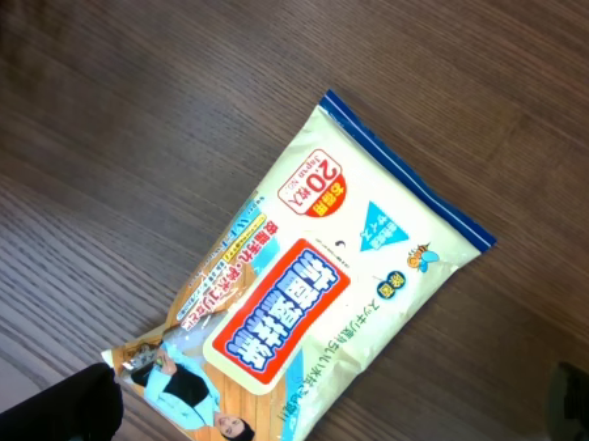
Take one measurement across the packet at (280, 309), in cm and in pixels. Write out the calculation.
True span: about 20.8 cm
Edge pixels: (175, 426), (408, 169)
Apparent span = sqrt((408 - 175)^2 + (426 - 169)^2) = 347 px
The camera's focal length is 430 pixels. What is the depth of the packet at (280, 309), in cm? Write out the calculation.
Distance from the camera = focal length * true span / apparent span = 430 * 20.8 / 347 = 25.8 cm
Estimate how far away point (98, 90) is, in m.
0.275
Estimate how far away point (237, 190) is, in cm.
28.1
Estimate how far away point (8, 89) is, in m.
0.277
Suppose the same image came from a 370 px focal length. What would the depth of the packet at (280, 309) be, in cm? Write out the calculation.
Distance from the camera = focal length * true span / apparent span = 370 * 20.8 / 347 = 22.2 cm
